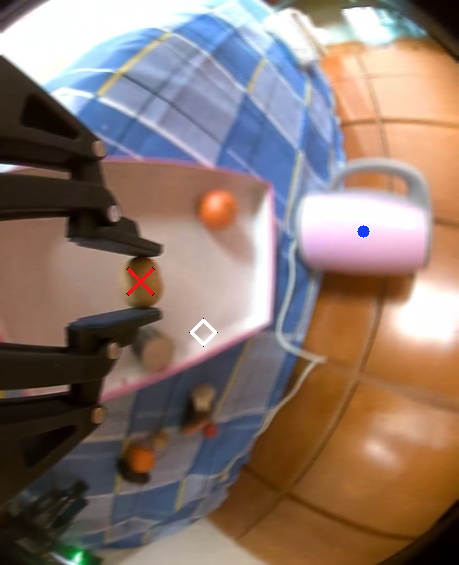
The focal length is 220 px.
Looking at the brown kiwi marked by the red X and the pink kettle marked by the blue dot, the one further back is the pink kettle.
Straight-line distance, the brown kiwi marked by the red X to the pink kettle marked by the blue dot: 12.4 in.
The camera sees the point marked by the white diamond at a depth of 9.9 in.
